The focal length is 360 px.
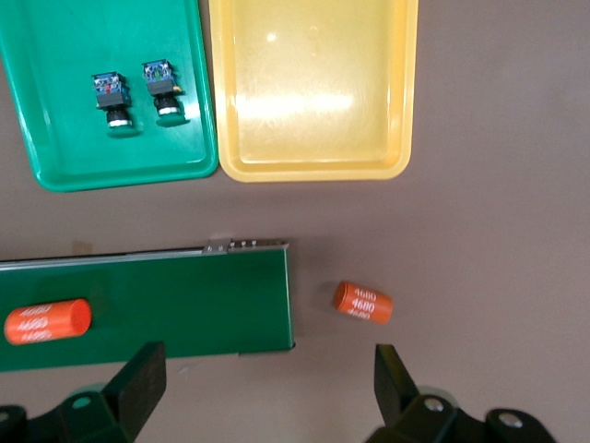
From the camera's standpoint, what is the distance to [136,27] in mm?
469

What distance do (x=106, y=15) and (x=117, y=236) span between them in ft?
0.988

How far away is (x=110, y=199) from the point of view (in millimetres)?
519

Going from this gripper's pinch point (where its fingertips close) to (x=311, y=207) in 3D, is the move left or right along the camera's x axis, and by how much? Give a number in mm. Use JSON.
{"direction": "right", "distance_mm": 31}

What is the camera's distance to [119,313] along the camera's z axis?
484 mm

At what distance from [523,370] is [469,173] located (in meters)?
0.368

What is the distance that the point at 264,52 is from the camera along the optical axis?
48.3 centimetres

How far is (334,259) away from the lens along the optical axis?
0.557 meters

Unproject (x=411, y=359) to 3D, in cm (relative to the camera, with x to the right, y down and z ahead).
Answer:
(19.4, 23.1, 60.3)

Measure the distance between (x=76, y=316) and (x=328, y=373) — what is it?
1.284 ft

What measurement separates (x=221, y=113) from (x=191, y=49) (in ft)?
0.313

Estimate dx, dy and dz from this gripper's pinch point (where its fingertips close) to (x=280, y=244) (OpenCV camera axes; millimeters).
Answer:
(-12, -31, 324)

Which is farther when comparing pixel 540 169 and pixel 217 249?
pixel 540 169

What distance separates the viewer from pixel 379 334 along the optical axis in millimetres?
590

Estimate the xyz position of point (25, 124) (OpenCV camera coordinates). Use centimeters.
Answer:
(-35.9, -13.1, 46.6)

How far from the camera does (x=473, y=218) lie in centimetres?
55.2

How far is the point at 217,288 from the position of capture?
48.5cm

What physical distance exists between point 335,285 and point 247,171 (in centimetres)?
22.5

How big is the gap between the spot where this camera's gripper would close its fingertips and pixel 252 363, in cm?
46.4

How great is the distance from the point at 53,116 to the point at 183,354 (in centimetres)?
37.7

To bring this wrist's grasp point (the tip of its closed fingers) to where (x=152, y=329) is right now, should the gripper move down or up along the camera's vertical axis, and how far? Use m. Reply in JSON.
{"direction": "down", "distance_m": 0.088}

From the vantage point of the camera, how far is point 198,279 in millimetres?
481

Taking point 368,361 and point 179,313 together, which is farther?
point 368,361

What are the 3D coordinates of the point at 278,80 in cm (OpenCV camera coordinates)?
(-2.6, -19.7, 49.3)

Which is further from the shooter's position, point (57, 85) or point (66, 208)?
point (66, 208)
